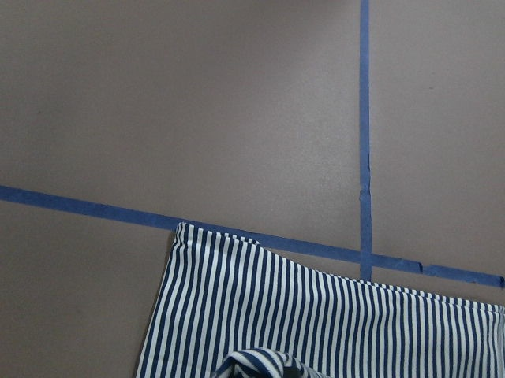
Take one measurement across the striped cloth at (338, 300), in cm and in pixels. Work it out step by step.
Actual span ≈ 24.0 cm
Endpoints: (157, 300), (471, 301)
Span in pixels = sqrt((471 - 157)^2 + (301 - 300)^2) = 314 px
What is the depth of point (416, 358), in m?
0.266
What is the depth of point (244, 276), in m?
0.260
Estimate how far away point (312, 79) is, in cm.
34.0
